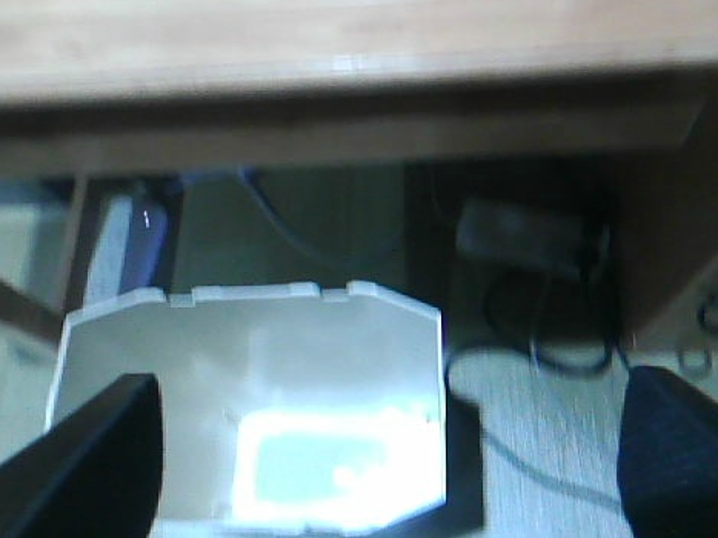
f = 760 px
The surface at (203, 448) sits 92.2 cm from the camera.
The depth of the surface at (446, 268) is 110.6 cm.
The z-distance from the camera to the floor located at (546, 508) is 98.0 cm.
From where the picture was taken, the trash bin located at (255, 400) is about 85.1 cm away.
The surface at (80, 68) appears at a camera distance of 39.7 cm.
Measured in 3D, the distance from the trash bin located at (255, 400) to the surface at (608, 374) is 48.0 cm.
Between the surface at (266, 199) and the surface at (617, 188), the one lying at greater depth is the surface at (266, 199).
